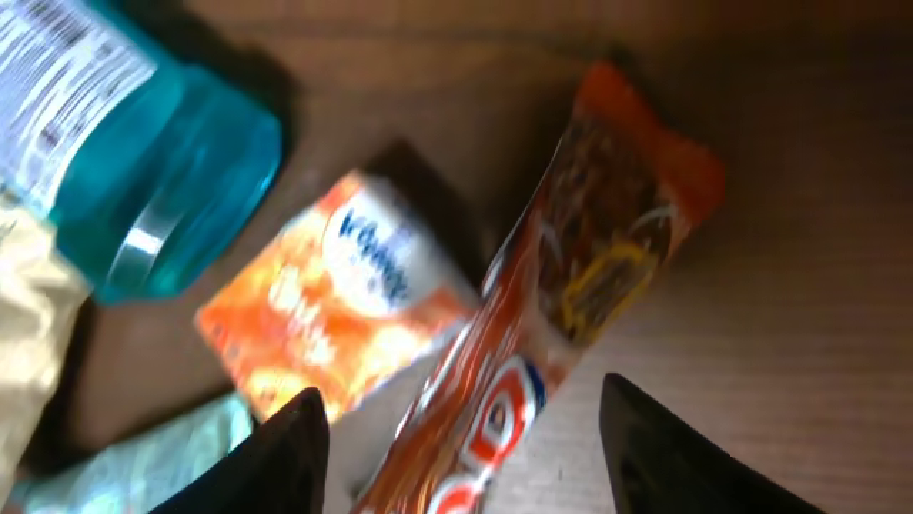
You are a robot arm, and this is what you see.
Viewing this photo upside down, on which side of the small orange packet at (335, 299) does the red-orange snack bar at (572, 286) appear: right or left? left
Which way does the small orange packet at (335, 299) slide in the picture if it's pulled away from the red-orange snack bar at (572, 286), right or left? left
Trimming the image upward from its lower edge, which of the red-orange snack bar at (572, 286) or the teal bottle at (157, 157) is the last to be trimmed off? the teal bottle
